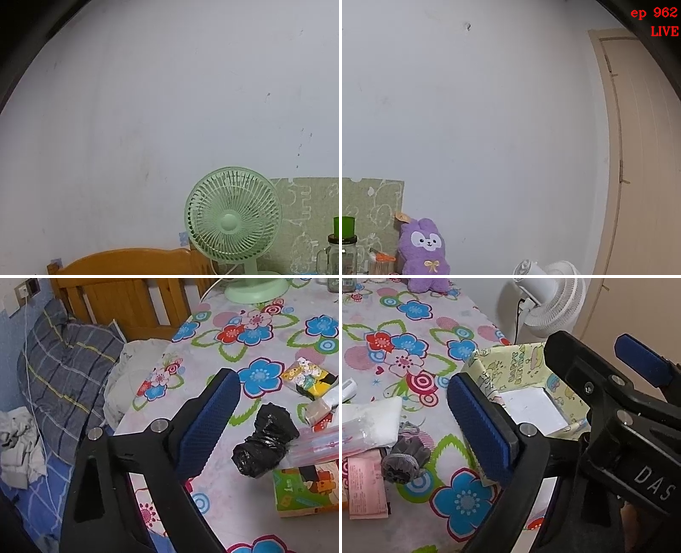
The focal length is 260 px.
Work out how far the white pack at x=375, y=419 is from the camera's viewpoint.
Around 10.9 inches.

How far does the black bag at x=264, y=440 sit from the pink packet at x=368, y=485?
Roughly 5.0 inches in a straight line.

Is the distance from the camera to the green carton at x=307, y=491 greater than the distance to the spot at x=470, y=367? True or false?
false

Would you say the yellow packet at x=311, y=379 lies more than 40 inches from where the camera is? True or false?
false

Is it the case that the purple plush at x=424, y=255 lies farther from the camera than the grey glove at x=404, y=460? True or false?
true

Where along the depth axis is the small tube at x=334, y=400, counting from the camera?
Approximately 13.0 inches.

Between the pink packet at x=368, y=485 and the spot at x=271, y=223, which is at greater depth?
I'd go with the spot at x=271, y=223.

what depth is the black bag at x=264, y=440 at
The camera is 10.2 inches from the black bag at x=264, y=440.

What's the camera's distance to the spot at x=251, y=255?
Depth: 21.8 inches.

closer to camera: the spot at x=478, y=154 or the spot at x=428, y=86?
Going with the spot at x=428, y=86.

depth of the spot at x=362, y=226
Estimated at 29.3 inches.

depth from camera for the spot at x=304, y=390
Depth: 13.9 inches.

